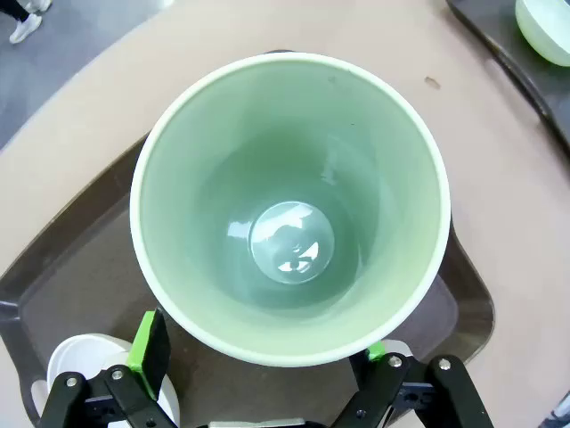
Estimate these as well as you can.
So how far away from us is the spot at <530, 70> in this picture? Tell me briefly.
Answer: The spot at <530, 70> lies at roughly 9.8 in from the camera.
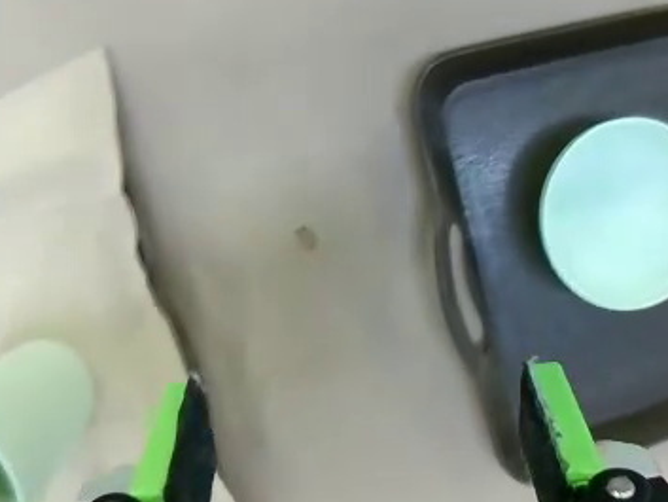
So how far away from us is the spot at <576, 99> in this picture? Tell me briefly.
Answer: The spot at <576, 99> lies at roughly 16.5 in from the camera.
